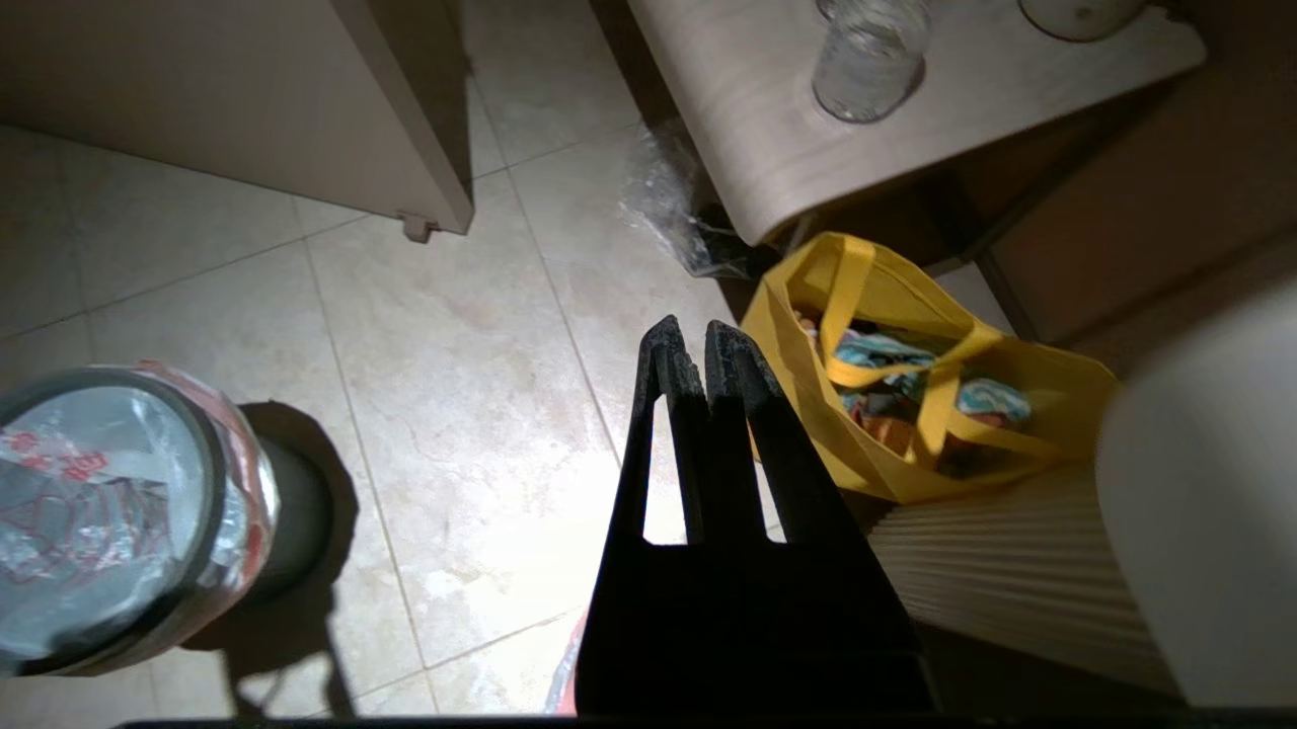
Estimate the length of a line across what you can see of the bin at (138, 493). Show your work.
Real size ≈ 25.4 cm
Endpoints: (135, 367), (142, 660)
Apparent size = √((142 - 135)² + (660 - 367)²) = 293 px
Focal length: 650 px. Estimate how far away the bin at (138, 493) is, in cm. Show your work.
Distance from the camera = focal length · real size / apparent size = 650 · 25.4 / 293 = 56.3 cm
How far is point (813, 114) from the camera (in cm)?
50.7
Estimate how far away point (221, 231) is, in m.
0.931
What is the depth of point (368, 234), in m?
0.927
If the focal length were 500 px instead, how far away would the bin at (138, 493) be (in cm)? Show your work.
Distance from the camera = focal length · real size / apparent size = 500 · 25.4 / 293 = 43.3 cm
